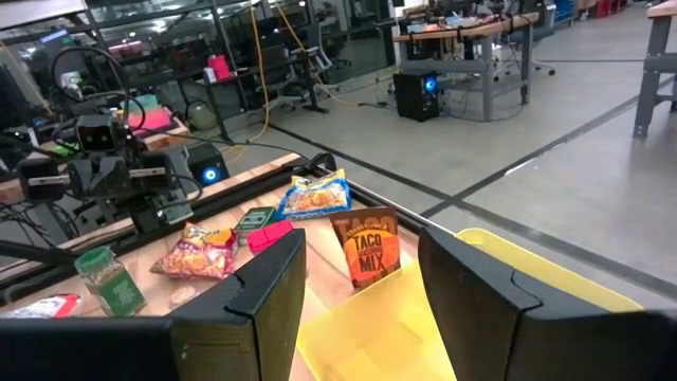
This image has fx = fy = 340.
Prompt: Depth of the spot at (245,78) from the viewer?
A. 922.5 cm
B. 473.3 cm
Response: B. 473.3 cm

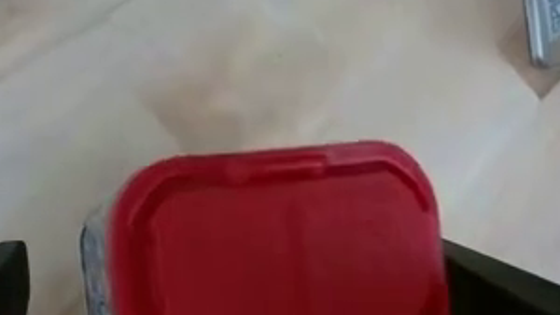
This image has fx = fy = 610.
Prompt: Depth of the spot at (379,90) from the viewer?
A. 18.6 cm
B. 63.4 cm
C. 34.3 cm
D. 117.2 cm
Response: A. 18.6 cm

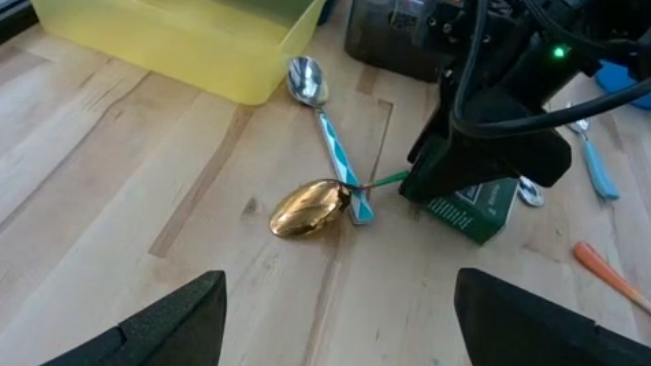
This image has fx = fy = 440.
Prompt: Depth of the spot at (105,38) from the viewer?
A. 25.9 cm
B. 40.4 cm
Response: B. 40.4 cm

